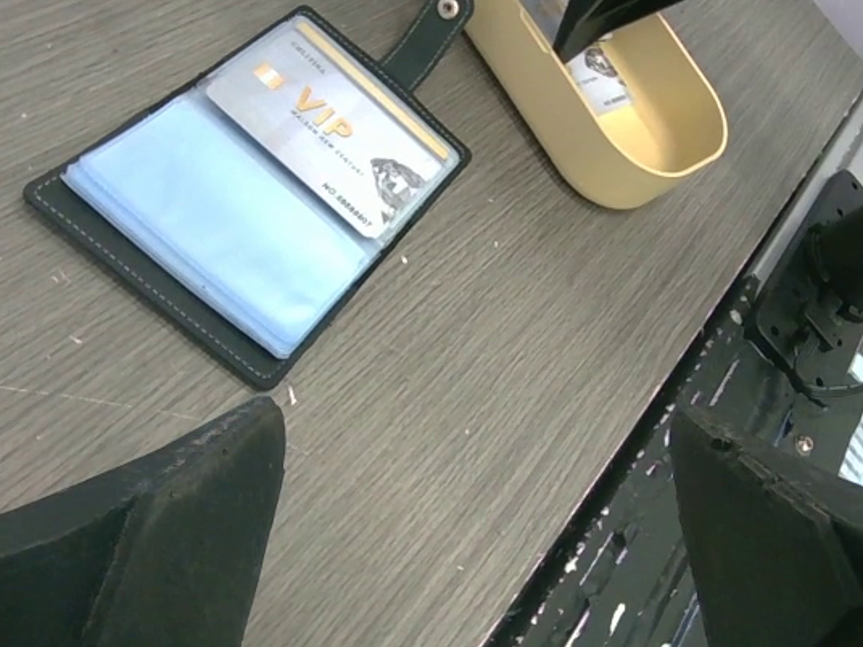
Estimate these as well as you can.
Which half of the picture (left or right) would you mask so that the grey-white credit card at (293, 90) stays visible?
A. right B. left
A

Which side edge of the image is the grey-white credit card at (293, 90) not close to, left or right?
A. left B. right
B

